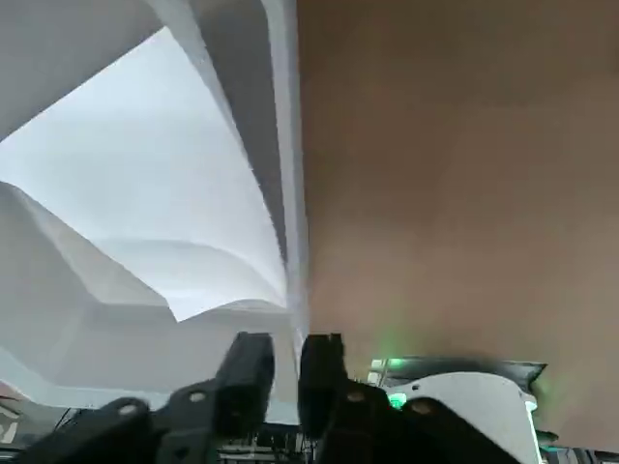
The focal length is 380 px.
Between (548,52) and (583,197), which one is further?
(583,197)

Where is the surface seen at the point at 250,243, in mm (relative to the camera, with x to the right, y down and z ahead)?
(-50, 6, 300)

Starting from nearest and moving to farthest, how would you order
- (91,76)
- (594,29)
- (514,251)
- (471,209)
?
(594,29) → (91,76) → (471,209) → (514,251)

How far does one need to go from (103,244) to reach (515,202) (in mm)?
324

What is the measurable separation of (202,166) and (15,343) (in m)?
0.214

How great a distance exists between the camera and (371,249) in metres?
0.304

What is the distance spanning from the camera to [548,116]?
212mm

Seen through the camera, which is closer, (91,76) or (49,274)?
(91,76)

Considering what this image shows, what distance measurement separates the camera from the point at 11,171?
0.859ft

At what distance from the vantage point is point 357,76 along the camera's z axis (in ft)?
0.665

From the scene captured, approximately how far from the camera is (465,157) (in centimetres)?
23.5

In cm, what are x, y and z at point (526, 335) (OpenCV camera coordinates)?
(22.1, 10.3, 38.3)

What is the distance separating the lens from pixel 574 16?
0.576ft

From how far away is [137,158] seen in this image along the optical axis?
0.248 meters

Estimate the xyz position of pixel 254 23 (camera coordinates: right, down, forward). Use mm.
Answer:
(-29, -106, 185)

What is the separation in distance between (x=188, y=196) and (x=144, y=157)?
1.55 inches

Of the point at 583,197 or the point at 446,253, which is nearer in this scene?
the point at 583,197

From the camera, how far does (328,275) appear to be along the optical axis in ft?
1.085

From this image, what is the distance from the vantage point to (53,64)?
20.8cm

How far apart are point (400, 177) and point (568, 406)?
0.474 meters

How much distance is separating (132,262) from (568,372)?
19.35 inches

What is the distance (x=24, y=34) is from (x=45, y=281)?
0.206m

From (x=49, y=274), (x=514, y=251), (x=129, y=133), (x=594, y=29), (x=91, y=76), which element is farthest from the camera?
(x=49, y=274)
